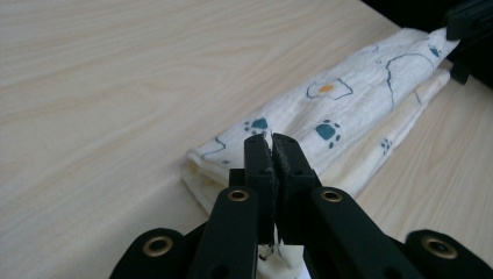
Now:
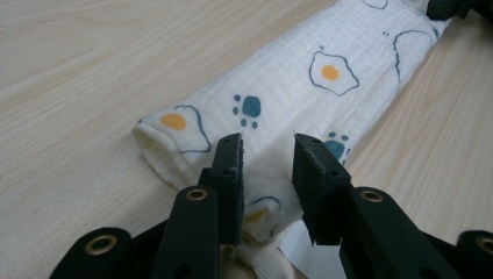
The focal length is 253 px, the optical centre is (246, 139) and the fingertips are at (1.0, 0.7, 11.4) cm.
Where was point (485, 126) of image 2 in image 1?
[485, 187]
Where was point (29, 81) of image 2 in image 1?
[109, 137]
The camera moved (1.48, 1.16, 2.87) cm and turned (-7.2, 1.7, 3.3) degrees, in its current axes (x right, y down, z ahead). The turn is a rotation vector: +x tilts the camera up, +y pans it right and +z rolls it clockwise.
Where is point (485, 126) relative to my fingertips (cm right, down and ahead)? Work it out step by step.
Same point in image 1: (485, 187)
Lens distortion: small
Corrected for the turn = (485, 187) rotated by (7.2, -1.7, -3.3) degrees = (470, 141)
Disparity in x = 470 − 485 = -15 px
Pixels from centre = 470 − 246 = 224 px
Depth = (focal length × move right − pixels from centre × move ahead) ÷ disparity = (253 × 1.48 − 224 × 2.87) ÷ (-15) = (374.44 − 642.88) ÷ (-15) = -268.44 ÷ (-15) = 17.9 cm
Right of the camera ≈ 17.1 cm
Down from the camera ≈ -1.0 cm
From the fingertips = (right, down, depth) − fingertips = (17.1, -1.0, 17.9) − (1.0, 0.7, 11.4) = (16.1, -1.7, 6.5) cm
Would the fingertips close on that exact spot? no
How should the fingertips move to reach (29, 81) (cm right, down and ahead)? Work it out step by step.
Same point in image 1: (109, 137)
Lens distortion: small
Corrected for the turn = (109, 137) rotated by (7.2, -1.7, -3.3) degrees = (97, 113)
Disparity in x = 97 − 29 = 68 px
Pixels from centre = 97 − 246 = -149 px
Depth = (focal length × move right − pixels from centre × move ahead) ÷ disparity = (253 × 1.48 − (-149) × 2.87) ÷ 68 = (374.44 − (-427.63)) ÷ 68 = 802.07 ÷ 68 = 11.8 cm
Right of the camera = (x − centre x) × depth ÷ focal length = (29 − 246) × 11.8 ÷ 253 = -10.1 cm
Down from the camera = (y − centre y) × depth ÷ focal length = (81 − 139) × 11.8 ÷ 253 = -2.7 cm
From the fingertips = (right, down, depth) − fingertips = (-10.1, -2.7, 11.8) − (1.0, 0.7, 11.4) = (-11.1, -3.4, 0.4) cm
Would the fingertips close on that exact spot? no
